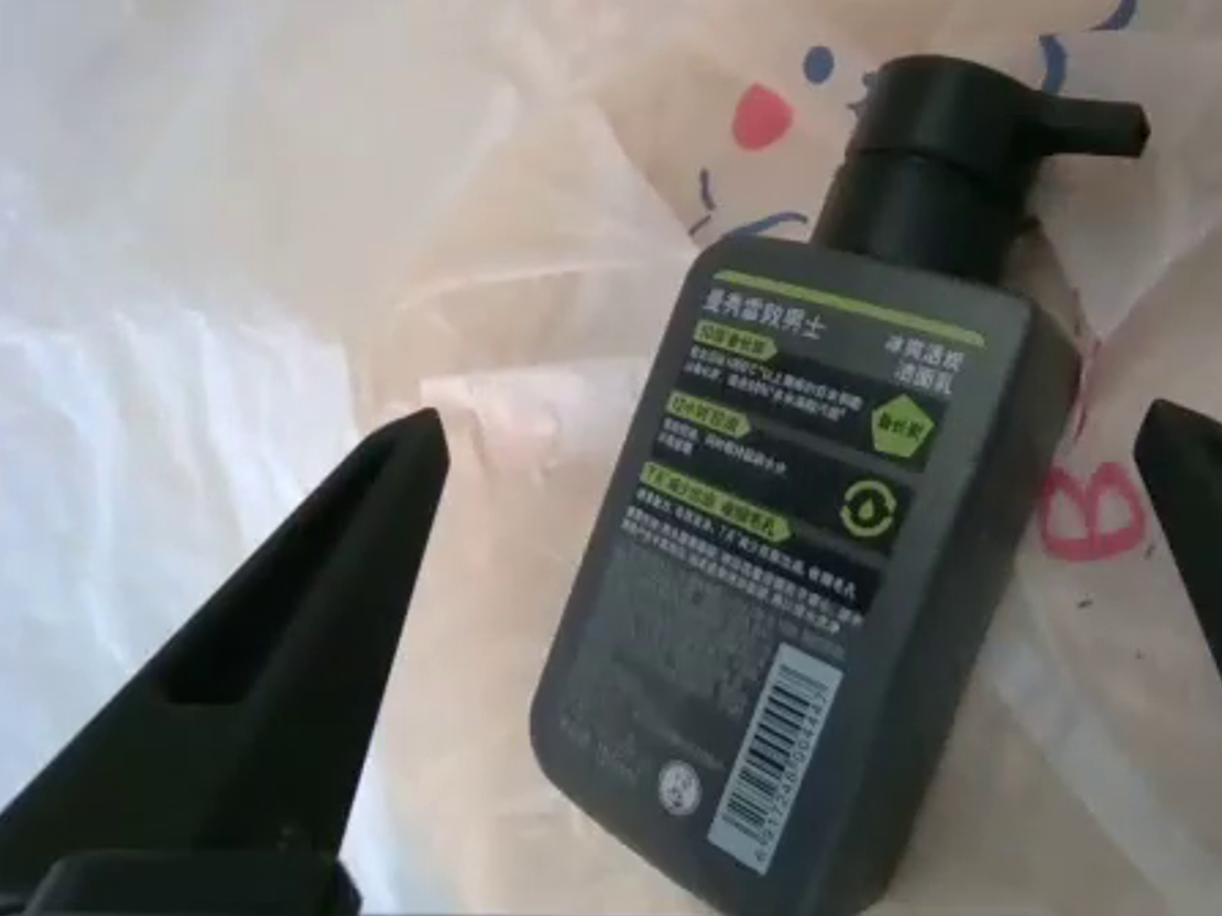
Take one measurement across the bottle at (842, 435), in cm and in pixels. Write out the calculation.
True span ≈ 13.5 cm
Endpoints: (678, 880), (979, 68)
Span in pixels = √((979 - 678)² + (880 - 68)²) = 866 px
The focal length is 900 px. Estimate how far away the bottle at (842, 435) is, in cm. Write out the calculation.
Distance from the camera = focal length × true span / span in pixels = 900 × 13.5 / 866 = 14.0 cm
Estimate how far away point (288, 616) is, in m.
0.087
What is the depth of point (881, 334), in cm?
13.8
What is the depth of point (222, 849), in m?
0.066
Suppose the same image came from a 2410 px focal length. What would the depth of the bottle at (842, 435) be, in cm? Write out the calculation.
Distance from the camera = focal length × true span / span in pixels = 2410 × 13.5 / 866 = 37.6 cm
